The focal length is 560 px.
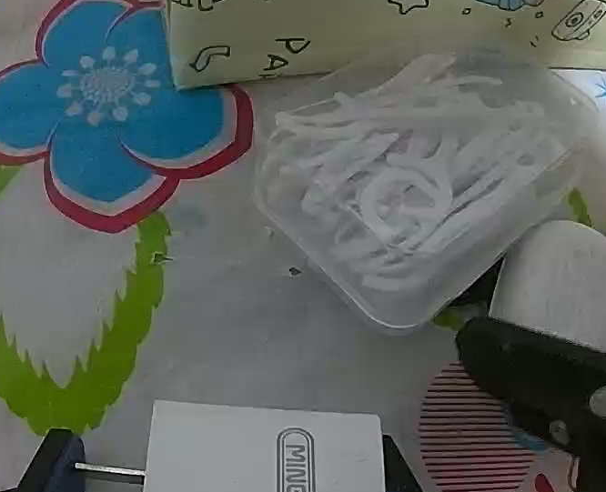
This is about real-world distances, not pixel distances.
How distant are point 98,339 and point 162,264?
25 mm

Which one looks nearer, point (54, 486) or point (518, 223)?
point (54, 486)

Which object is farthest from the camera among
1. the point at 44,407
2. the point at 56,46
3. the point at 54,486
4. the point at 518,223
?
the point at 56,46

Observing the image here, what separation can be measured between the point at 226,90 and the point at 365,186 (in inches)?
2.50

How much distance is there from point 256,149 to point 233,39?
32mm

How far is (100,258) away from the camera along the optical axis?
0.135 m

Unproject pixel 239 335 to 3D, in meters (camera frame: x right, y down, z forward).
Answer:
(-0.015, 0.021, 0.133)

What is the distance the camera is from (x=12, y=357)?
12.1 centimetres

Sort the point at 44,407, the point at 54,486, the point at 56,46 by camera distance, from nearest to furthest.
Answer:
1. the point at 54,486
2. the point at 44,407
3. the point at 56,46

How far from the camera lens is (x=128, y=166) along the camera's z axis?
0.148 metres

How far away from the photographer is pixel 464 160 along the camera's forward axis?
0.444 feet

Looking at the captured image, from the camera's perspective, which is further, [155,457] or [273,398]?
[273,398]

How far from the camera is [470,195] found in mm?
131

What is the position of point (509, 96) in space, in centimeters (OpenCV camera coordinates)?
(6.1, -4.4, 15.2)

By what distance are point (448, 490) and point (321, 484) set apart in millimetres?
47

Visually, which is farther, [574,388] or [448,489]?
[448,489]

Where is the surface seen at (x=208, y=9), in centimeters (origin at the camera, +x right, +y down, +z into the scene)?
(-2.2, -6.0, 13.2)

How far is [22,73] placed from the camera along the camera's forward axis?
0.517ft

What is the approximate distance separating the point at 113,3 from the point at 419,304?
144 mm

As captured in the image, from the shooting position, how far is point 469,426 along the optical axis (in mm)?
132

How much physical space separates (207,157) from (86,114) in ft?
0.130

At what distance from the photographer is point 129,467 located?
0.115m

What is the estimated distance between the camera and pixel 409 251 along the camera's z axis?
0.391 ft
